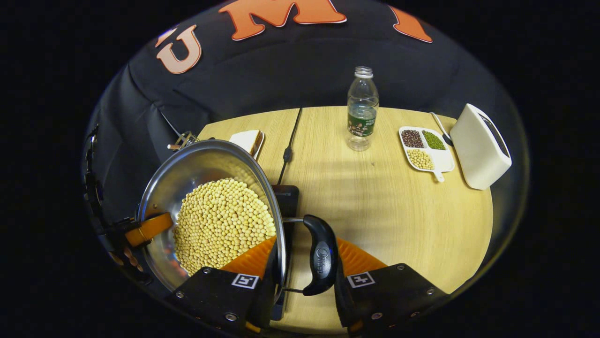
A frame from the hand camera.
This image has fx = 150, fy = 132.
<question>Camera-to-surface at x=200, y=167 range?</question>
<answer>Roughly 7.4in.</answer>
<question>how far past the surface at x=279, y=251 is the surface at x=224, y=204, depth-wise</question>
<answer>Roughly 3.5in.</answer>
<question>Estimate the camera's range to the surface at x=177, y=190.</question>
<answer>Roughly 7.4in.</answer>
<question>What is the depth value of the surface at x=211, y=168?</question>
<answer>Roughly 7.5in.</answer>
